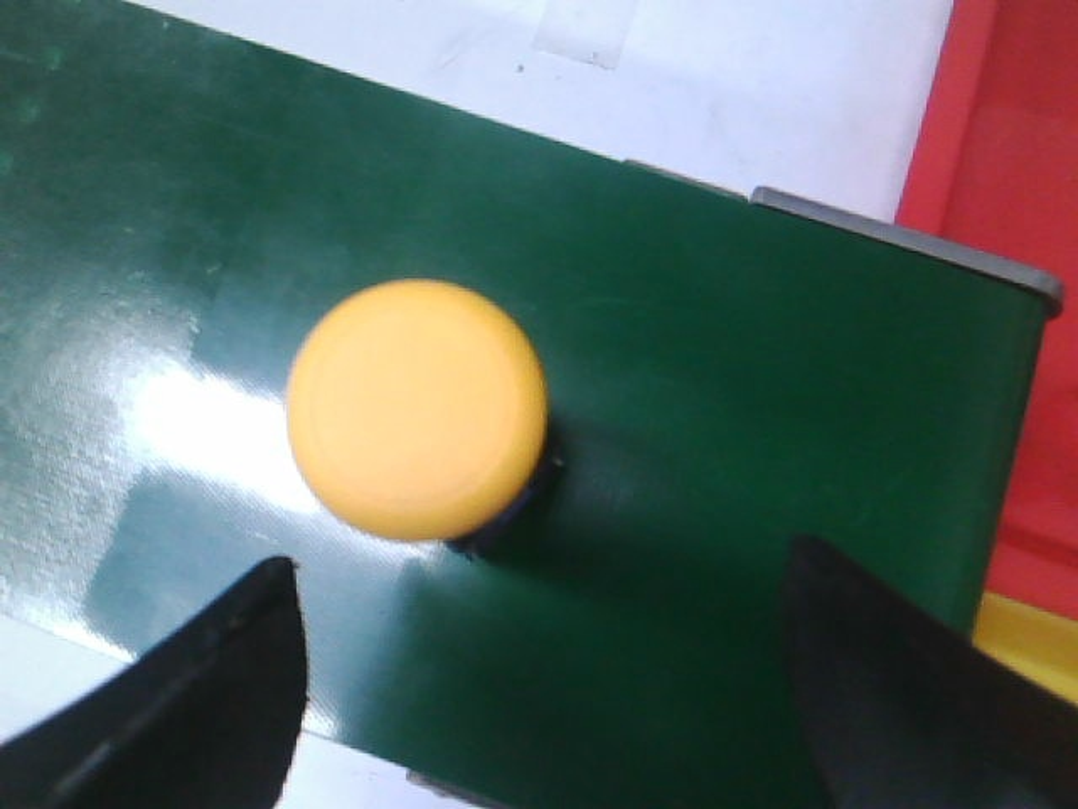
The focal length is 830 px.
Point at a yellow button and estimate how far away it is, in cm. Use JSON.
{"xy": [416, 388], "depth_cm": 10.7}
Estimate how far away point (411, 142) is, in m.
0.208
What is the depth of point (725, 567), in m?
0.190
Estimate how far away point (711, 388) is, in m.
0.198
